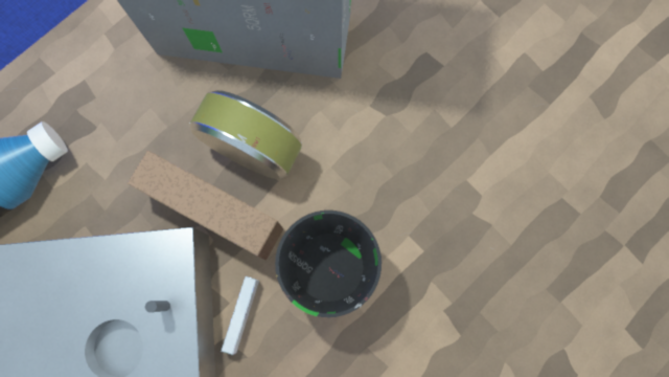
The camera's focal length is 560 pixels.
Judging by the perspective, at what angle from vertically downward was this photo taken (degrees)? 11°
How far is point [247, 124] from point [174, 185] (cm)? 8cm
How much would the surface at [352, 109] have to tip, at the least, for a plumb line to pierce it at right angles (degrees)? 0°
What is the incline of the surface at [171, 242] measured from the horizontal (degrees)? 0°
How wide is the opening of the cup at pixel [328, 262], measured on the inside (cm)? 7cm
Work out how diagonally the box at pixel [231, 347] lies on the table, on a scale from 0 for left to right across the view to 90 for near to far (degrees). 73°
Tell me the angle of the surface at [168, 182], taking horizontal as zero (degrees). 0°
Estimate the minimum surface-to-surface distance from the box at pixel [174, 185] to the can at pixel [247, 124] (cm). 3cm
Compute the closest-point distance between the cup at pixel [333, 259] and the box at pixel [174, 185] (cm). 1cm
